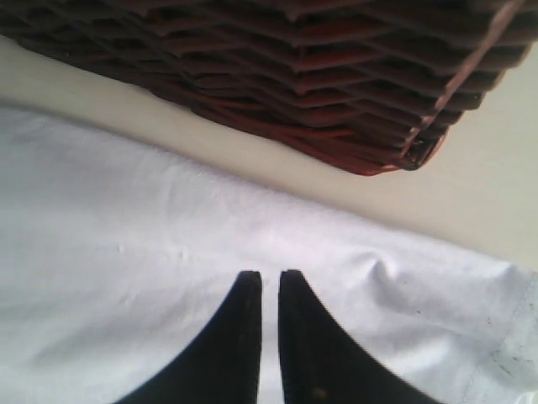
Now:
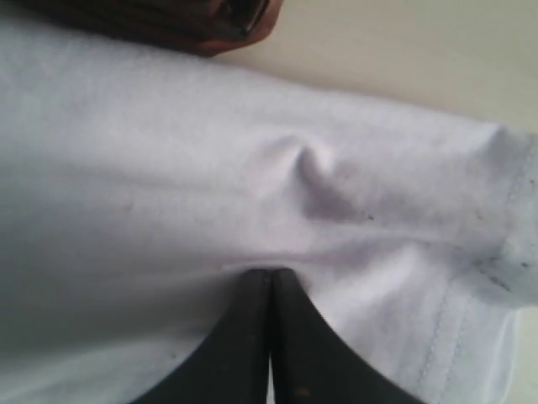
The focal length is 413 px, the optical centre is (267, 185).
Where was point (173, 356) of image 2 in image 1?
hidden
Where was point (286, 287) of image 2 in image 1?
on the gripper
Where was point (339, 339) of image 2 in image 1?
on the gripper
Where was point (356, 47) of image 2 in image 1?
[477, 172]
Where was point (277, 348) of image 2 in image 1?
on the gripper
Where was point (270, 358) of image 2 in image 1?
on the gripper
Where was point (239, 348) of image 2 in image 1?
on the gripper
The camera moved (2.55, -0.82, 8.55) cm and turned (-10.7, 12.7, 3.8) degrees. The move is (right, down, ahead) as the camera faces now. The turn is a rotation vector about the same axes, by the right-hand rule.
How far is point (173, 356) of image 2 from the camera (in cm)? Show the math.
Match in image 1: hidden, so can't triangulate
Depth ≈ 11.6 cm
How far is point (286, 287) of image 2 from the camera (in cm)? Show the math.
Match in image 1: it moves with the camera, so can't triangulate
Depth ≈ 10.3 cm
